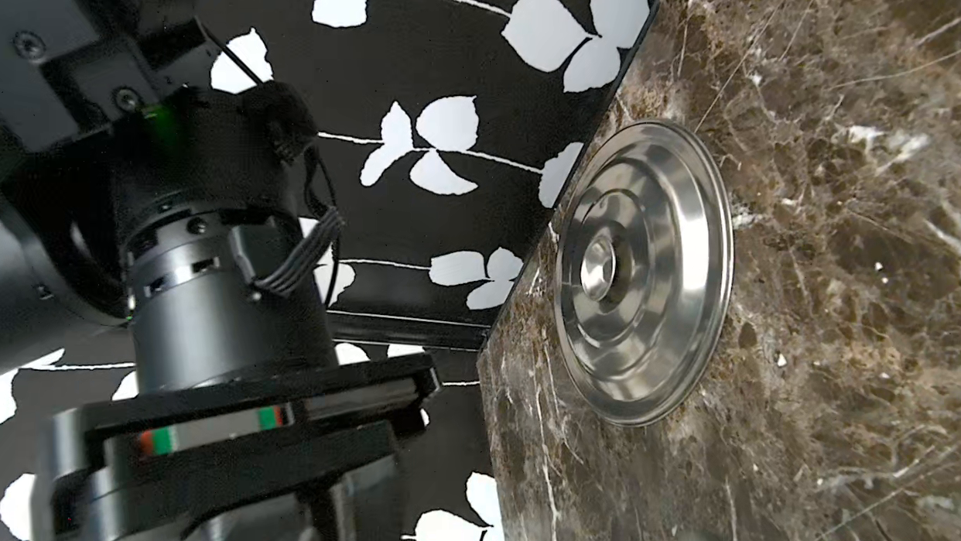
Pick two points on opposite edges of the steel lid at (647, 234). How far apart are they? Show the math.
Real span ≈ 25.3 cm
Opposite edges: (630, 424), (658, 123)
Apparent span = sqrt((658 - 630)^2 + (424 - 123)^2) = 302 px
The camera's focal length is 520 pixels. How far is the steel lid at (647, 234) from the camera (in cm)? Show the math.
Distance = focal length * real span / apparent span = 520 * 25.3 / 302 = 43.6 cm
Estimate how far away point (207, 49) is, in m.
0.186
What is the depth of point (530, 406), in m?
0.654
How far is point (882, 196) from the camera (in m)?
0.282
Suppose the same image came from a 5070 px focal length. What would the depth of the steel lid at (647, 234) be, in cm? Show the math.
Distance = focal length * real span / apparent span = 5070 * 25.3 / 302 = 424.7 cm
